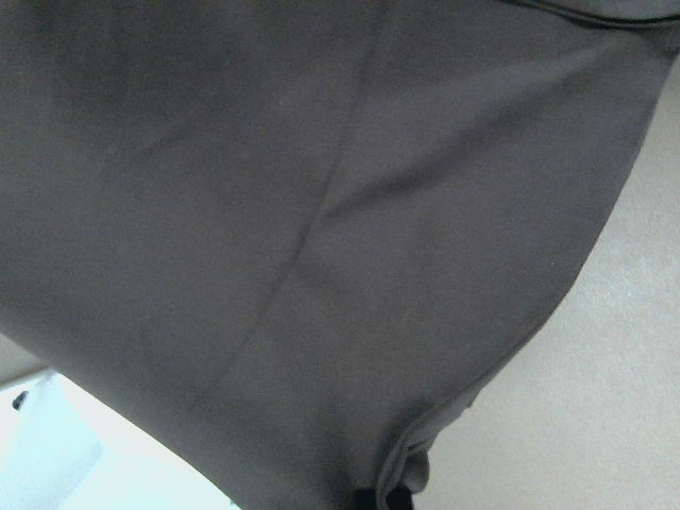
line length point (394, 138) to point (504, 293) (centimeters) = 9
point (444, 47) distance from viewpoint (centimeters) = 22
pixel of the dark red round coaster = Can't see any dark red round coaster.
viewer distance to the shirt fabric at (320, 213) (centimeters) = 22
